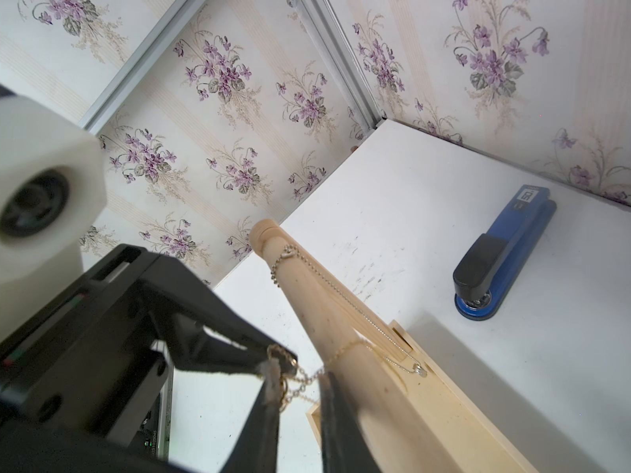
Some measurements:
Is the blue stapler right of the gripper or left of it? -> Right.
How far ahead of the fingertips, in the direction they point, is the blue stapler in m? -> 0.165 m.
